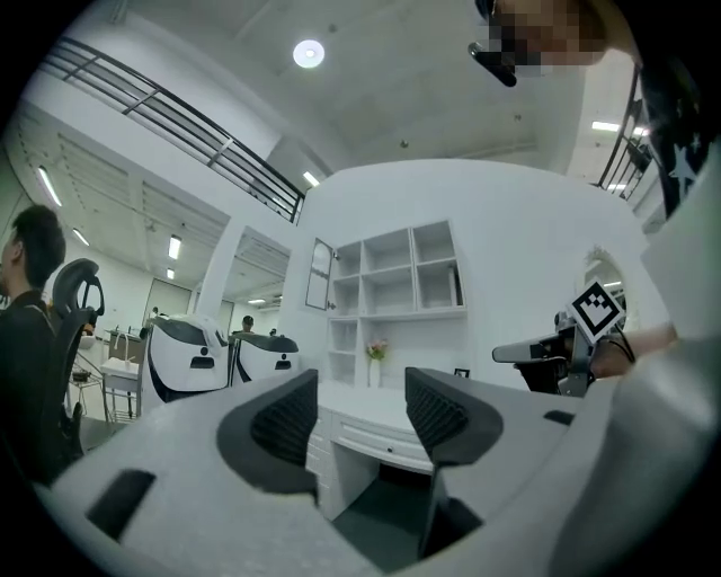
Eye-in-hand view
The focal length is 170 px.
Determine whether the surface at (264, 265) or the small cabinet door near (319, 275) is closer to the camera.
the small cabinet door near (319, 275)
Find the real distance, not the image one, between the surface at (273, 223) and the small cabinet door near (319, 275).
5.0 ft
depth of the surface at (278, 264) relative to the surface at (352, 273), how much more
5.1 ft
